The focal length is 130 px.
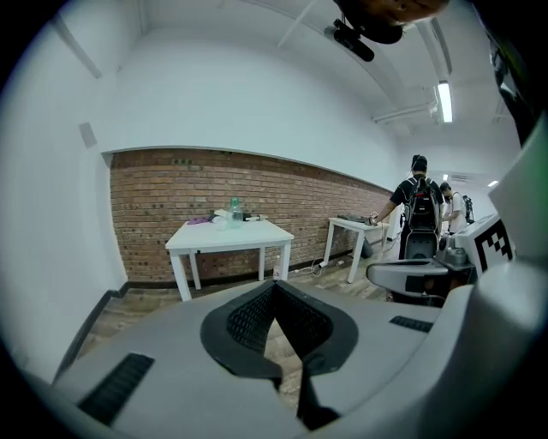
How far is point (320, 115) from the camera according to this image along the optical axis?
1.314 m

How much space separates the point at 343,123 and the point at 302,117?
2.589ft

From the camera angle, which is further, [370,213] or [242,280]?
[370,213]

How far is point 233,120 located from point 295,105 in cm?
75.7

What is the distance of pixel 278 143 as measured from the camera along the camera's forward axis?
1.180 meters

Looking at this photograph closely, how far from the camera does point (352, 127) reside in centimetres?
158.0

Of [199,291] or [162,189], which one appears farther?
[199,291]

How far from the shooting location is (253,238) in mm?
783

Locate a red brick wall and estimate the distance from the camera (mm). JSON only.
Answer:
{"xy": [155, 198], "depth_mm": 937}

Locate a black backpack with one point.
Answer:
(419,207)

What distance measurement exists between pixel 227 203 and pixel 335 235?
1642mm

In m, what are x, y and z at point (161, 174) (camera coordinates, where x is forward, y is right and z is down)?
(0.926, -0.983, -0.394)

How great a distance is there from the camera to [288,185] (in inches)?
57.39

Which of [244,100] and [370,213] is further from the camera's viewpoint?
[370,213]

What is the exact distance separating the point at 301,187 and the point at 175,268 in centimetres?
146.9

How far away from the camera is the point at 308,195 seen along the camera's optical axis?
1.597 metres

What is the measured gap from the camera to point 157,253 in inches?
39.57

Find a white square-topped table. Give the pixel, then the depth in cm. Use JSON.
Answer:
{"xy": [229, 236], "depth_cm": 80.3}

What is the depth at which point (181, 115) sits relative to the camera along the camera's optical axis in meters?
0.779

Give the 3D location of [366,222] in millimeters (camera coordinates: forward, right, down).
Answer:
(1371, 1164, 53)
